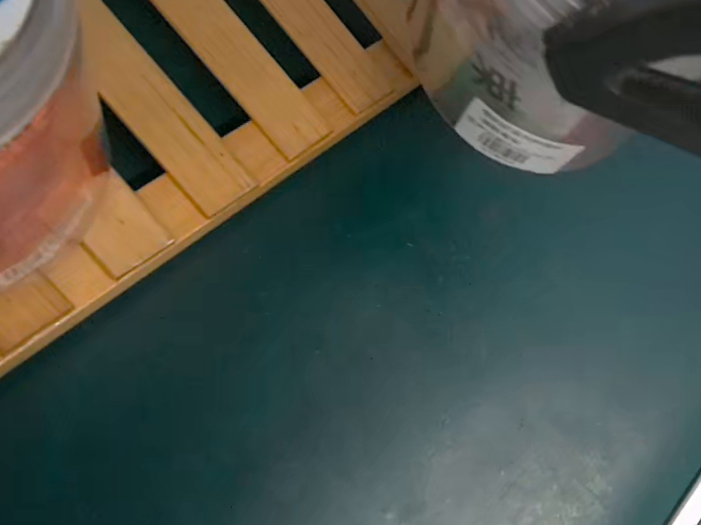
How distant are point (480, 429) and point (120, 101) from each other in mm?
156

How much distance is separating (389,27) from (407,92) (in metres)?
0.025

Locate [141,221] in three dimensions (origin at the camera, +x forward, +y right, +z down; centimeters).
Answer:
(23.1, -5.7, -1.1)

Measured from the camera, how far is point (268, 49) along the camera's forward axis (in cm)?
26.6

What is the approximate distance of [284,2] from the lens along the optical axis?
0.261 metres

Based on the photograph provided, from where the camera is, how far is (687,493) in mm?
258

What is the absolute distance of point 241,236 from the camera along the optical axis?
0.829ft

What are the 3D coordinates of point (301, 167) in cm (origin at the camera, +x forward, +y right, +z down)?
(26.3, -1.4, -3.2)

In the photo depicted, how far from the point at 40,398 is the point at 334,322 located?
0.084 m

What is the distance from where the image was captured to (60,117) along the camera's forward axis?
6.71 inches

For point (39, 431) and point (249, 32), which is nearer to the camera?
point (39, 431)

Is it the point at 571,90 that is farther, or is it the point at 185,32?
the point at 185,32

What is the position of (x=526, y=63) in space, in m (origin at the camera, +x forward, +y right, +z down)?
(0.148, 0.040, -0.042)

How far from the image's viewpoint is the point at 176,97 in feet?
0.797

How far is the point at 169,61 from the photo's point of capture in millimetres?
258

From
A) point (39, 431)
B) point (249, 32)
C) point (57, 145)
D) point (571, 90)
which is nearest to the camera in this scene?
point (571, 90)

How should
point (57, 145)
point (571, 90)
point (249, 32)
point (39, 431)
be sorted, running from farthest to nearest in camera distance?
point (249, 32), point (39, 431), point (57, 145), point (571, 90)

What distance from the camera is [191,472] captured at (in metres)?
0.233

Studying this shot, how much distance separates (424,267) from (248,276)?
0.201ft

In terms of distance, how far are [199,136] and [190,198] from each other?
0.020 metres

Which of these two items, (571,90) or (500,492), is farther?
(500,492)

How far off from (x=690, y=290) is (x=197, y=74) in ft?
0.713

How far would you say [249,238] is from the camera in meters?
0.253
